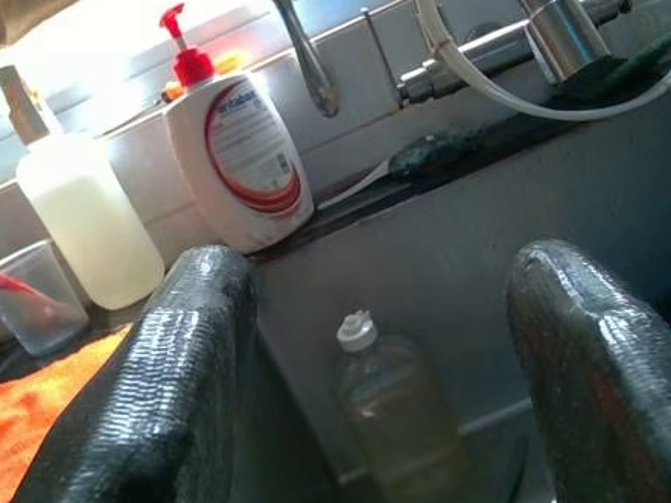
From the lens, the bottle at (390, 404) is about 45 cm away.
The range from the camera to the spot at pixel (303, 140) is 52 cm.
Looking at the spot at pixel (575, 274) and the spot at pixel (23, 99), the camera sits closer to the spot at pixel (575, 274).
The spot at pixel (335, 164) sits 52 cm from the camera.
The camera's distance to the spot at pixel (530, 304) comes out to 9 cm.
